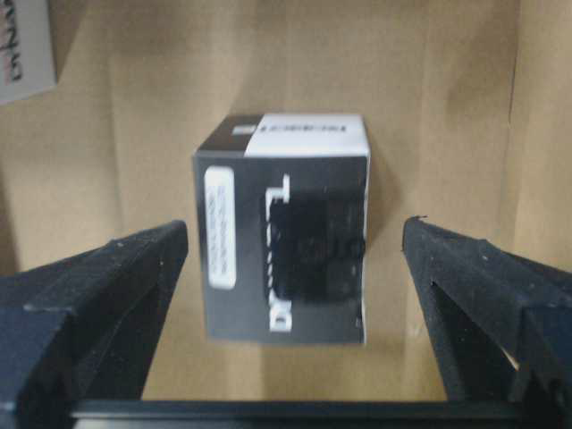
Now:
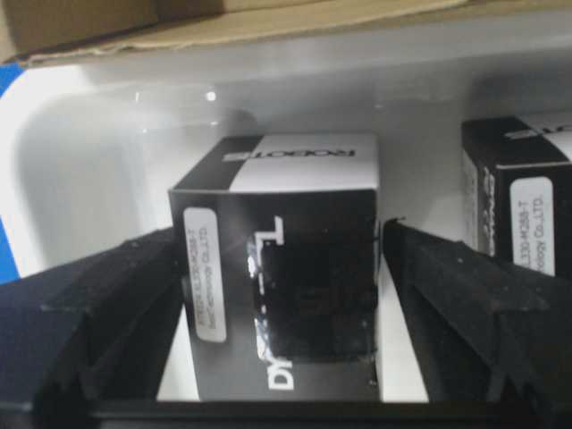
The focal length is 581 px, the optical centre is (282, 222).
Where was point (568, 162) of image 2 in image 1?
out of view
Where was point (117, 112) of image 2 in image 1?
out of view
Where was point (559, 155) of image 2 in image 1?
out of view
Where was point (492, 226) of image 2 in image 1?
out of view
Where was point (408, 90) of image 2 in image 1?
out of view
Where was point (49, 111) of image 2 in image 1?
out of view
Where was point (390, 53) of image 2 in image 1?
out of view
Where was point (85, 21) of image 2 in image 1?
out of view
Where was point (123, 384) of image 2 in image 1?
on the gripper
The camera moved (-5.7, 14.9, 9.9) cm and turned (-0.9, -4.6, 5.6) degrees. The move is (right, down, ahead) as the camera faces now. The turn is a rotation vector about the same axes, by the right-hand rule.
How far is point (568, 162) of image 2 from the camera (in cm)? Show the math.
Match in image 1: out of view, so can't triangulate
Estimated depth ≈ 11.3 cm
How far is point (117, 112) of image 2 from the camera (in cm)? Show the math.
Match in image 1: out of view, so can't triangulate
Estimated depth ≈ 16.8 cm
